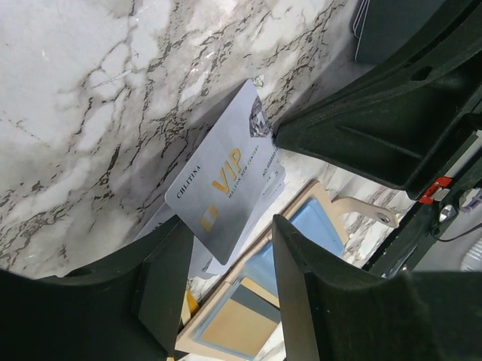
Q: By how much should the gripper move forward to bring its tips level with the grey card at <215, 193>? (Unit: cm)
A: 0.7 cm
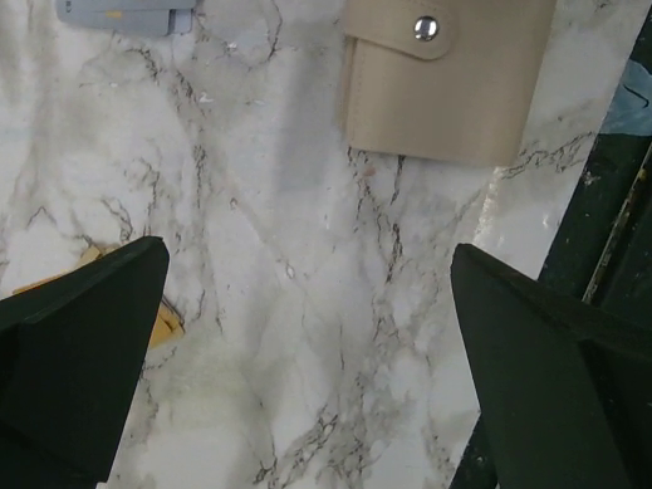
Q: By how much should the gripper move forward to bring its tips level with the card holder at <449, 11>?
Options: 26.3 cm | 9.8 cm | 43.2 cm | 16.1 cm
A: 9.8 cm
